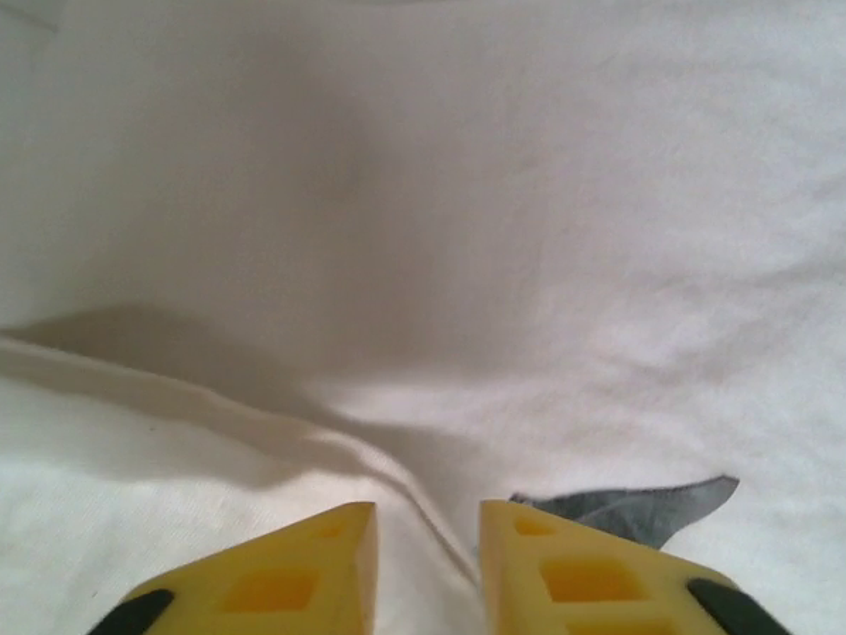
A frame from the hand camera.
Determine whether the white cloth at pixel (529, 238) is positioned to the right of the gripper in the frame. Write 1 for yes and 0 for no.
1
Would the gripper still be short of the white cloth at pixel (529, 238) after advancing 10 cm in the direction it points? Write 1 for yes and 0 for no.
0
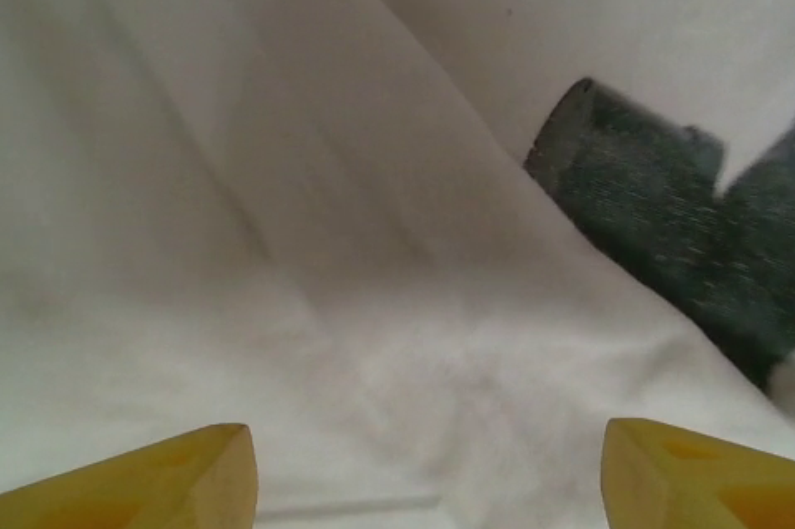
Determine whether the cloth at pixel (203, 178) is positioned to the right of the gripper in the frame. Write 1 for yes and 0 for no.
0
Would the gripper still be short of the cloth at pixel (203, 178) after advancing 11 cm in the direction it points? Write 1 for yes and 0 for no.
0
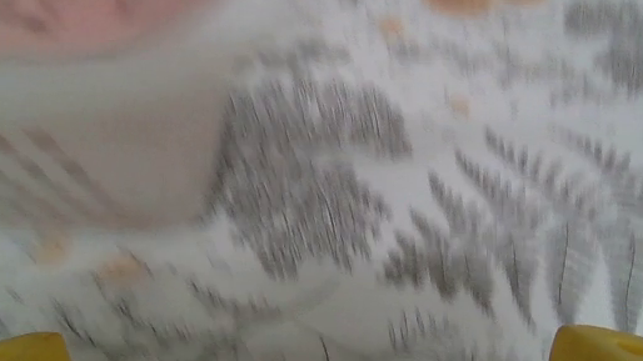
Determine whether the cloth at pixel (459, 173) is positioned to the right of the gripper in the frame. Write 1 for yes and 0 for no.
1
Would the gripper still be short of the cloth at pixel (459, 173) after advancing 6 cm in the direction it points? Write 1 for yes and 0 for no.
1
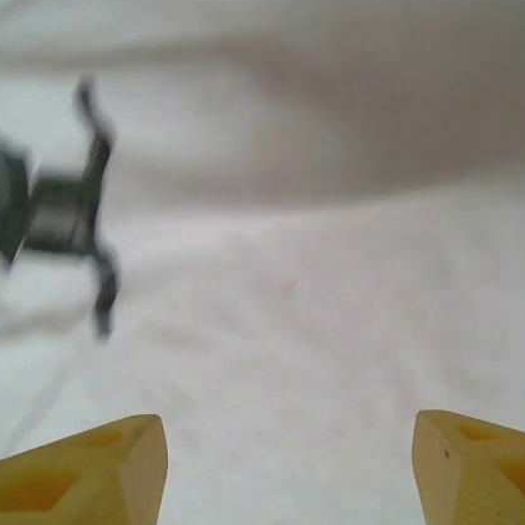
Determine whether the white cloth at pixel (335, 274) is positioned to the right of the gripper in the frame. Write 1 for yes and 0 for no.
1
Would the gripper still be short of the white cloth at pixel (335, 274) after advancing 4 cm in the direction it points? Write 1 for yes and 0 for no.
1
